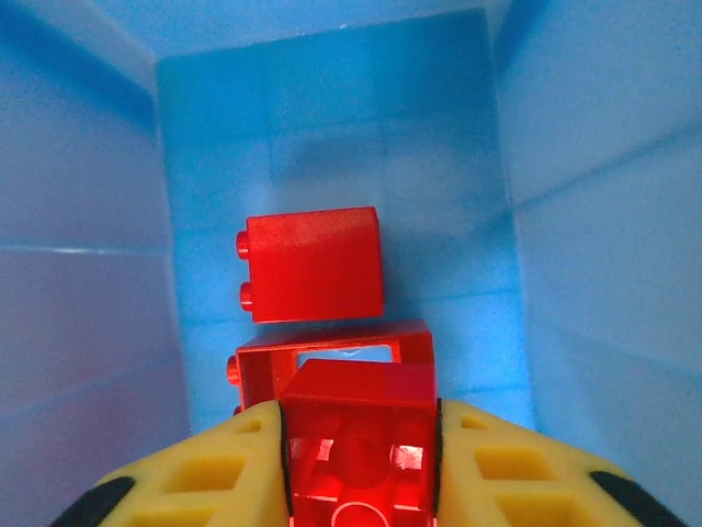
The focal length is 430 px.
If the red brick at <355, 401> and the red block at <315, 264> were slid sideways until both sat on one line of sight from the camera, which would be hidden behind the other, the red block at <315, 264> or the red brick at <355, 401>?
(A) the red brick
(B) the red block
B

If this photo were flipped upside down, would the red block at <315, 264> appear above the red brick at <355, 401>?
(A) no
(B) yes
A

